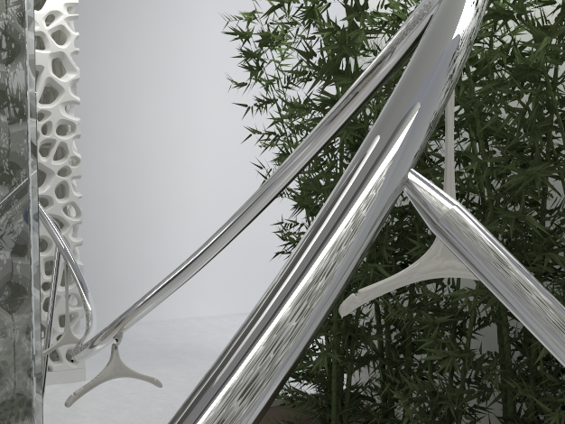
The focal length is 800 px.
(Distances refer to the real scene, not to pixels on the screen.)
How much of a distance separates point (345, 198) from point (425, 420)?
3.11 meters

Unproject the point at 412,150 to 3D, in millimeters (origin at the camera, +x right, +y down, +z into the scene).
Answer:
(131, -62, 809)

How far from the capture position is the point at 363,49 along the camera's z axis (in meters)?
4.31

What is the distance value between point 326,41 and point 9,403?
3.42 meters

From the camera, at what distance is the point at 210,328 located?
8393 millimetres

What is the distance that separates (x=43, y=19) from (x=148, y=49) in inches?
108

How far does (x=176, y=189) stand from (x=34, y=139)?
296 inches

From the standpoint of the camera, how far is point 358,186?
0.76 meters

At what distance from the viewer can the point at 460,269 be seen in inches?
59.7

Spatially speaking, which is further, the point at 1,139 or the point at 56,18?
the point at 56,18

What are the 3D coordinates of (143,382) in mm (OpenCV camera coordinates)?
(-1082, 1326, 6169)

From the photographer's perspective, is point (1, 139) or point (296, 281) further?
point (1, 139)

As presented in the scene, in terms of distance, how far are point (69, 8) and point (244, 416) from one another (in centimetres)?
607

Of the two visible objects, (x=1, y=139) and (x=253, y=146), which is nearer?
(x=1, y=139)

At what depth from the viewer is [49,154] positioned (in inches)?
239

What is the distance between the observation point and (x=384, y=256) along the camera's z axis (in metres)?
4.03

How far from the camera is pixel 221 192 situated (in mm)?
9212

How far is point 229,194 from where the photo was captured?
927 centimetres

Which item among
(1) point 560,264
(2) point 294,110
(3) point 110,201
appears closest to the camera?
(1) point 560,264

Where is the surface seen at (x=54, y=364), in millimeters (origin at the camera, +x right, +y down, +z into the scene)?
(-1763, 1184, 6135)

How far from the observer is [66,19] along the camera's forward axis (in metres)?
6.09

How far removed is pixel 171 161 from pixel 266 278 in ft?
5.98

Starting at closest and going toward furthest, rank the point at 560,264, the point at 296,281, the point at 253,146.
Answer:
the point at 296,281, the point at 560,264, the point at 253,146
